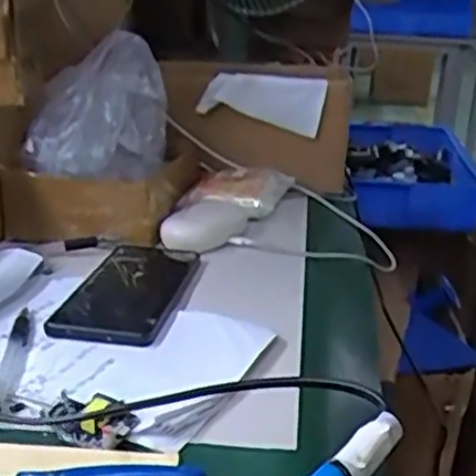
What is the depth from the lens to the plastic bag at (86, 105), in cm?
71.5
